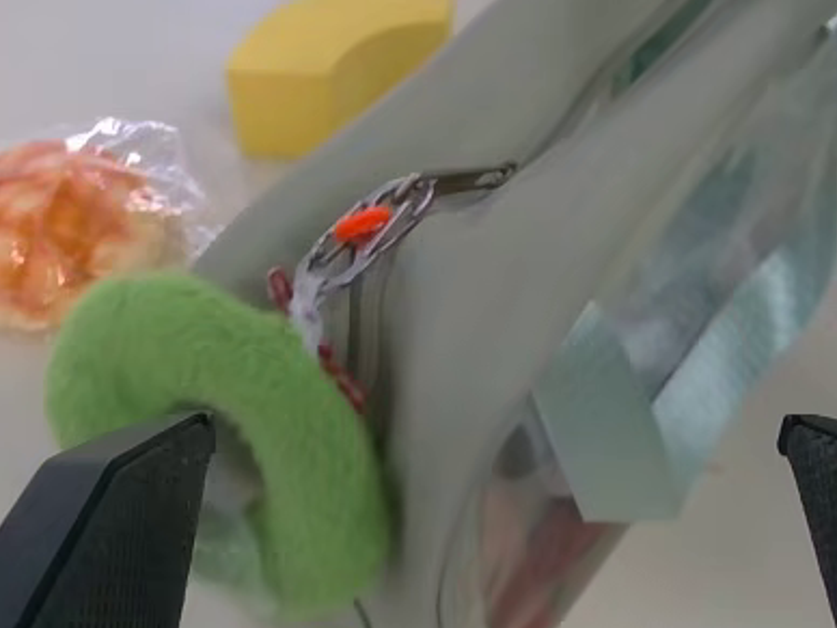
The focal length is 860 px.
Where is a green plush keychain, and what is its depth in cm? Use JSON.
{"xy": [152, 346], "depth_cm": 13.1}
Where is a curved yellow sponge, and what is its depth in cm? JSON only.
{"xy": [344, 44], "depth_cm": 37.7}
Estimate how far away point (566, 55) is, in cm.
21.0
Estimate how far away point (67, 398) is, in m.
0.134
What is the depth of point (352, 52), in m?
0.378
